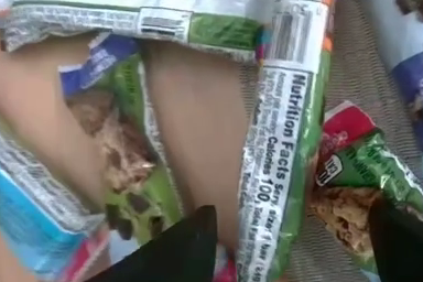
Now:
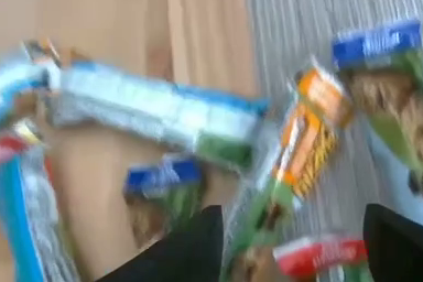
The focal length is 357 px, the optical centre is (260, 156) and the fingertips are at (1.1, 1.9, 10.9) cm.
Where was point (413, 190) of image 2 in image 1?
[402, 8]
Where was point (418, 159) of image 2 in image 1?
out of view
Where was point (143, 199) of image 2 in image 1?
[83, 92]
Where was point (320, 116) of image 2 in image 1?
out of view
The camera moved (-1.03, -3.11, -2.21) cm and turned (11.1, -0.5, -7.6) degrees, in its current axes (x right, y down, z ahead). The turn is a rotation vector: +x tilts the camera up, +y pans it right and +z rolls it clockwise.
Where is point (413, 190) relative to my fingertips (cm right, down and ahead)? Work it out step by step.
In image 1: (402, 8)
Lens distortion: small
With the camera's turn undone = (402, 8) rotated by (-11.1, 0.5, 7.6) degrees = (411, 102)
Parallax in y = 102 - 190 = -88 px
Pixels from centre = 102 - 156 = -54 px
Depth = (focal length * move down - pixels from centre * move ahead) / parallax = (357 * (-3.11) - (-54) * (-2.21)) / (-88) = (-1110.27 - 119.34) / (-88) = -1229.61 / (-88) = 14.0 cm
Right of the camera = (x - centre x) * depth / focal length = (413 - 260) * 14.0 / 357 = 6.0 cm
Down from the camera = (y - centre y) * depth / focal length = (190 - 156) * 14.0 / 357 = 1.3 cm
From the fingertips = (right, down, depth) - fingertips = (6.0, 1.3, 14.0) - (1.1, 1.9, 10.9) = (4.9, -0.6, 3.1) cm
Would closing now pinch that exact spot? no
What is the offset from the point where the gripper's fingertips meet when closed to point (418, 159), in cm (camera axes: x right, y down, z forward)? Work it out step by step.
In image 1: out of view, so can't triangulate
Depth by eye: about 14.3 cm
Right of the camera = (x - centre x) * depth / focal length = (418 - 260) * 14.3 / 357 = 6.3 cm
Down from the camera = (y - centre y) * depth / focal length = (159 - 156) * 14.3 / 357 = 0.1 cm
From the fingertips = (right, down, depth) - fingertips = (6.3, 0.1, 14.3) - (1.1, 1.9, 10.9) = (5.2, -1.8, 3.4) cm
Would closing now pinch that exact spot? no
